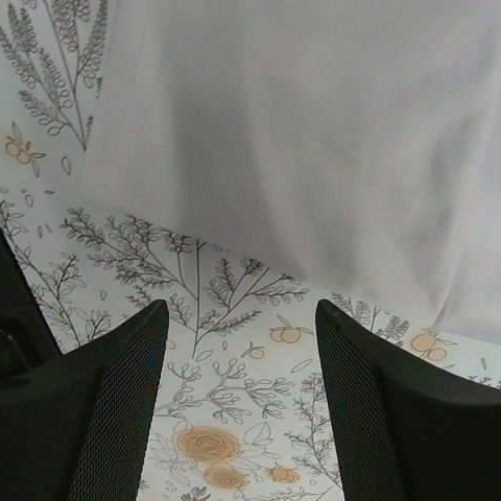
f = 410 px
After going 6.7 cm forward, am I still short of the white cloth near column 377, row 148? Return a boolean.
False
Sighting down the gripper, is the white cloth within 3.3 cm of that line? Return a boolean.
False
